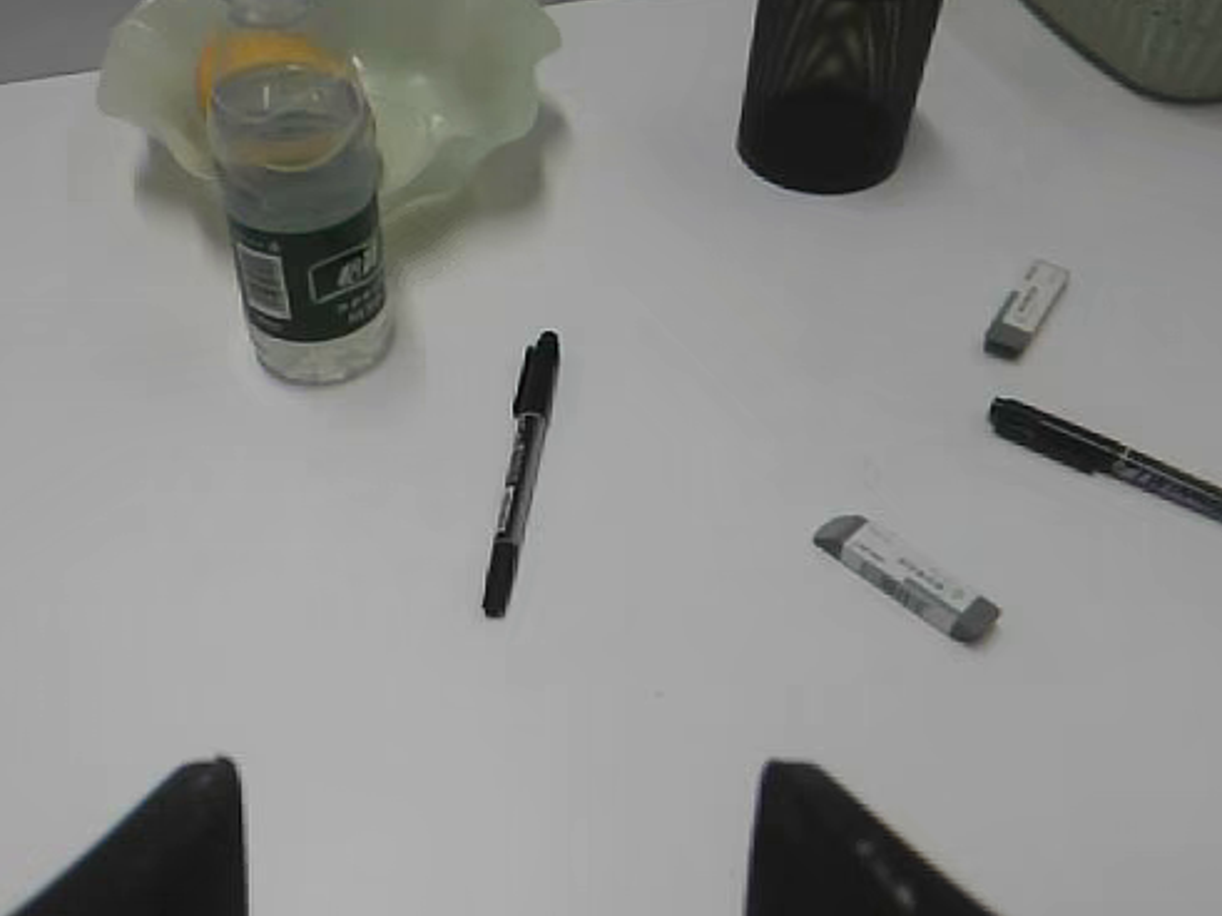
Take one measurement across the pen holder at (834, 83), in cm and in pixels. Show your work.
True size ≈ 7.4 cm
Opposite edges: (750, 61), (920, 87)
Size in the image = √((920 − 750)² + (87 − 61)²) = 172 px
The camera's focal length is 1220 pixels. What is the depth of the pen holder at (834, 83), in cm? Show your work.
Distance = focal length × true size / size in the image = 1220 × 7.4 / 172 = 52.5 cm
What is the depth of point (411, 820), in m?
0.375
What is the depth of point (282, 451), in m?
0.478
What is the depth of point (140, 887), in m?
0.092
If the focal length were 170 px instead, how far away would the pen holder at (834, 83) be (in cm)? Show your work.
Distance = focal length × true size / size in the image = 170 × 7.4 / 172 = 7.3 cm
